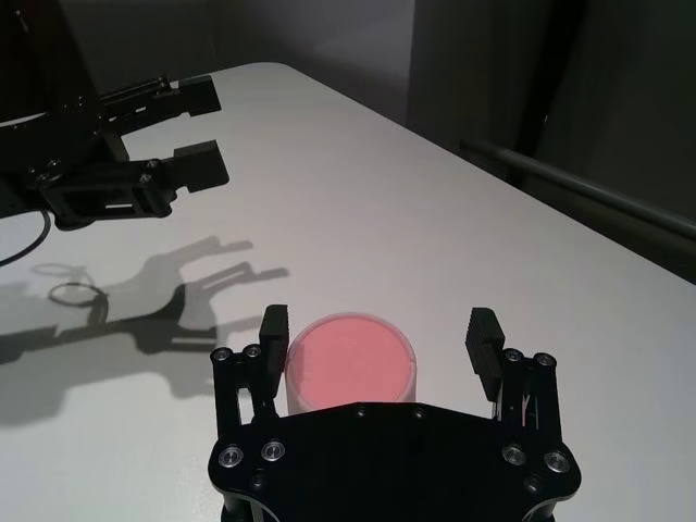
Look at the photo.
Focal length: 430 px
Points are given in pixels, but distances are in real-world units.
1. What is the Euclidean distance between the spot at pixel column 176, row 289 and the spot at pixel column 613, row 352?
30.2 centimetres
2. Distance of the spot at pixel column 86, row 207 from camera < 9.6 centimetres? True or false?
False
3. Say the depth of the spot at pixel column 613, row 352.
27.3 centimetres
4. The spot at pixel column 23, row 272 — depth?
32.8 centimetres
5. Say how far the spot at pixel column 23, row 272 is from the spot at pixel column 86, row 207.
20.1 centimetres
